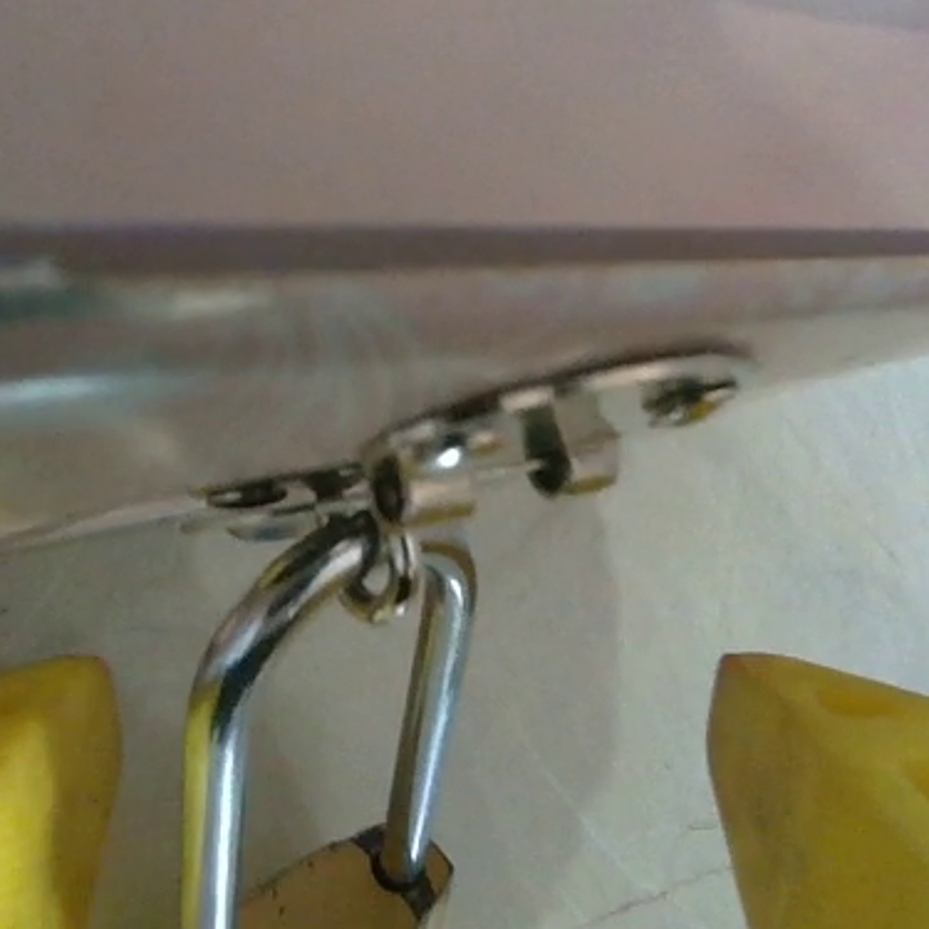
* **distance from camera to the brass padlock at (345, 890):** 0.09 meters.
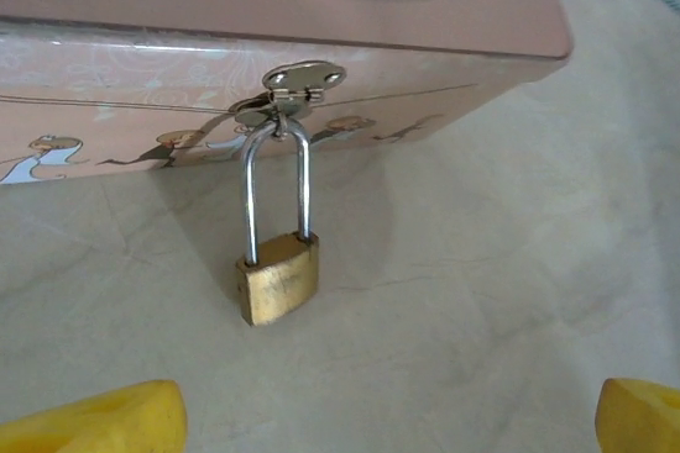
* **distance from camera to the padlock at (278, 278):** 0.16 meters.
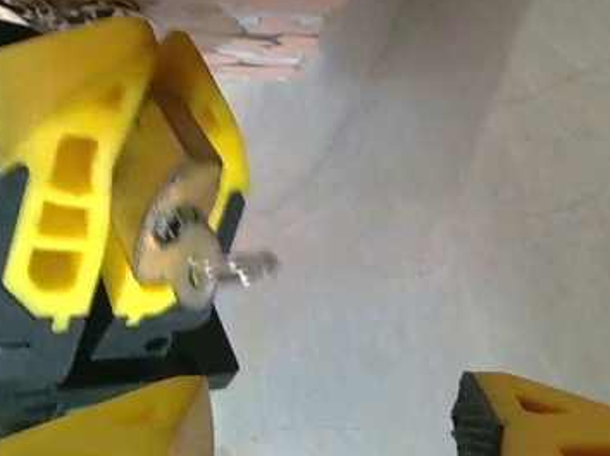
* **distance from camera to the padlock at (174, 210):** 0.12 meters.
